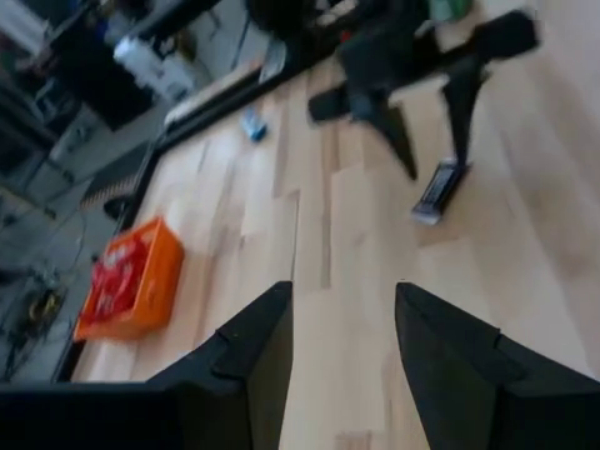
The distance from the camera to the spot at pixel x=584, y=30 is 0.39 meters.
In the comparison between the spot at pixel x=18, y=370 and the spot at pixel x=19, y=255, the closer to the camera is the spot at pixel x=18, y=370.
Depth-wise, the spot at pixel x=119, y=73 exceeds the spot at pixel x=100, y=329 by 3.82 meters.
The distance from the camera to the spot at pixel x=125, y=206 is 0.75 meters.
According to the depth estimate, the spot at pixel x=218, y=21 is 4.71 meters from the camera.
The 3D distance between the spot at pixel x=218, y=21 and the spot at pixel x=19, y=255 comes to 3.29 meters.
